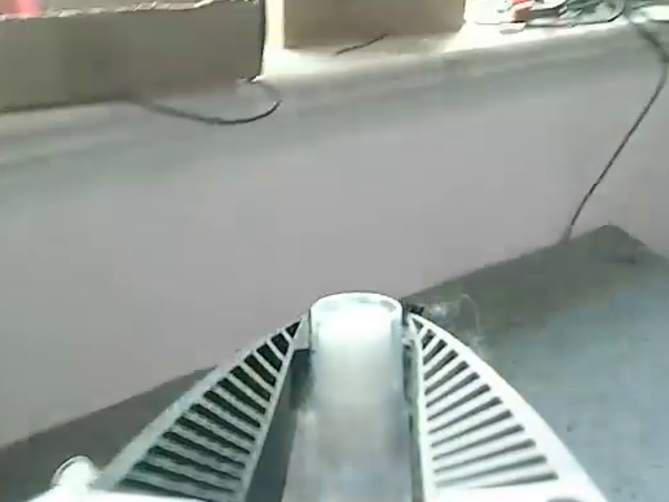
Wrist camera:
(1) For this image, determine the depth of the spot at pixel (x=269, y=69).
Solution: about 424 millimetres
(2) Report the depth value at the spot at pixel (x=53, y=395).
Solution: about 474 millimetres
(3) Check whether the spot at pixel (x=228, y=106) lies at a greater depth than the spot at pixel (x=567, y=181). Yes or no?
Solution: no
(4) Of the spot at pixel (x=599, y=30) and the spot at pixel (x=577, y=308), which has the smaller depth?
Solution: the spot at pixel (x=599, y=30)
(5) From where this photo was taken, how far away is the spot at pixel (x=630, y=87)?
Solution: about 647 millimetres
